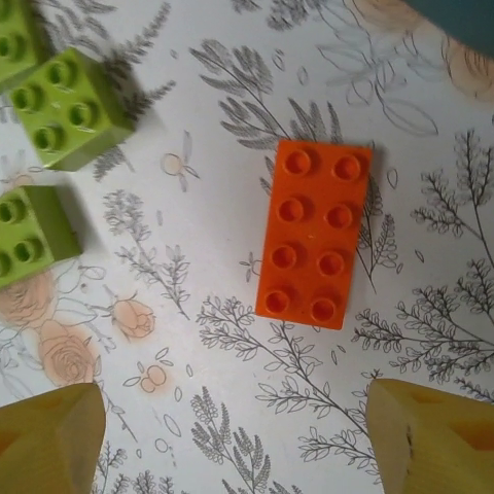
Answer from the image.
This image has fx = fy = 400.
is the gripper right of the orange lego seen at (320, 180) No
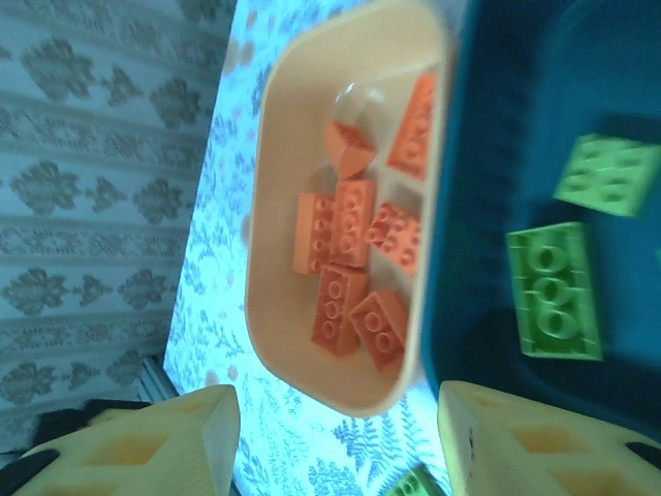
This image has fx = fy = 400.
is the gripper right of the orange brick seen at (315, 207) Yes
